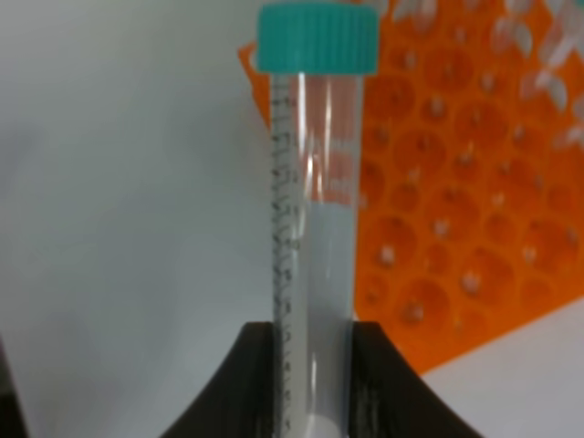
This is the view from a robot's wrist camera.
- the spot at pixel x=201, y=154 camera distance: 36.2 cm
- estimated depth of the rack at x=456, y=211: 31.8 cm
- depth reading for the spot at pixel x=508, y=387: 11.6 cm
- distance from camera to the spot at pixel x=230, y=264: 35.1 cm
